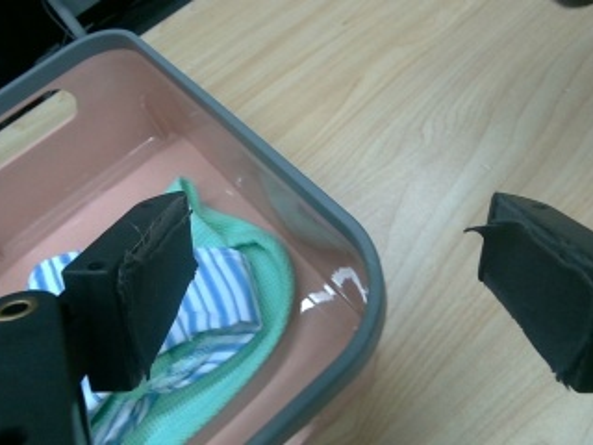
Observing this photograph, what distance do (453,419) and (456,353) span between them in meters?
0.030

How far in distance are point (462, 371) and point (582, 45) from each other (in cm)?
24.3

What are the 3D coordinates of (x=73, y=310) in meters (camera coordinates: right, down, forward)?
(-0.039, 0.016, 0.072)

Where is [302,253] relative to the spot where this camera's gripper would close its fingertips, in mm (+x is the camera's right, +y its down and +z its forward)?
(-9, 16, 122)

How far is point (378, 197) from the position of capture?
0.820 ft

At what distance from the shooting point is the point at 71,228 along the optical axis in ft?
0.975

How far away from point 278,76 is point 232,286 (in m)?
0.200

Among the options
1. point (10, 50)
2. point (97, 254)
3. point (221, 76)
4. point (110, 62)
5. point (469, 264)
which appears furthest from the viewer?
point (10, 50)

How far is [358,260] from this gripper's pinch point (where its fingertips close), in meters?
0.040

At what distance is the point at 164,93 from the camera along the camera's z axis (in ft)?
0.900

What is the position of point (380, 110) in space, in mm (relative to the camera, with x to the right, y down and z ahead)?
(61, -81, 288)

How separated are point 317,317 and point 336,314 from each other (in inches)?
0.40

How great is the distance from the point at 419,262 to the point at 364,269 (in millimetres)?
89

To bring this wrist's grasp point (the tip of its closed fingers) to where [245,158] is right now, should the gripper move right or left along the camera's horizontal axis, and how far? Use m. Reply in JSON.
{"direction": "left", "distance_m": 0.038}

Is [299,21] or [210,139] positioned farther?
[299,21]

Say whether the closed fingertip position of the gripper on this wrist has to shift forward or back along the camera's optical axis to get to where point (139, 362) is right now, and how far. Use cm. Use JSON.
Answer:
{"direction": "back", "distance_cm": 3.5}

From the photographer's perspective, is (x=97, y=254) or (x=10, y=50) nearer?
(x=97, y=254)

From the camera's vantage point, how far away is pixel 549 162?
0.232 metres

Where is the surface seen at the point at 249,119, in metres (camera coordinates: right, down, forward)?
(-0.037, -0.081, 0.318)

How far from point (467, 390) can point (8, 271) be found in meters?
0.309

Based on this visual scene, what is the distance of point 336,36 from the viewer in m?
0.345

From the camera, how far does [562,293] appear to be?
0.075 meters

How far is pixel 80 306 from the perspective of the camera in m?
0.071

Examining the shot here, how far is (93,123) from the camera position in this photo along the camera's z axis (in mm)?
294

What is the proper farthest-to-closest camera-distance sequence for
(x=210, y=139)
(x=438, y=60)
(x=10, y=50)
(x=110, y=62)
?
(x=10, y=50)
(x=438, y=60)
(x=110, y=62)
(x=210, y=139)

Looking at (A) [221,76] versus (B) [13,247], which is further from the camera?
(A) [221,76]

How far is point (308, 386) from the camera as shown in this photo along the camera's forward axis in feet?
0.386
